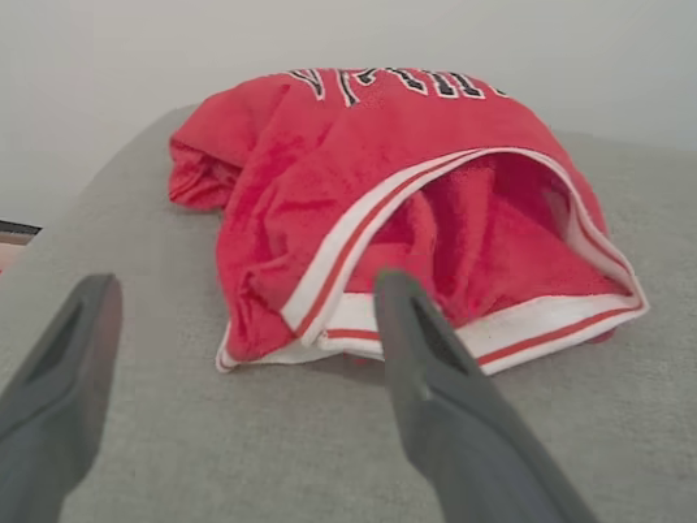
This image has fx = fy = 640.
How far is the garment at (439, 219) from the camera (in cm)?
27.7
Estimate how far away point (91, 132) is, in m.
0.83
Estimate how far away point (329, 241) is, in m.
0.26
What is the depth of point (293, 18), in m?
0.67
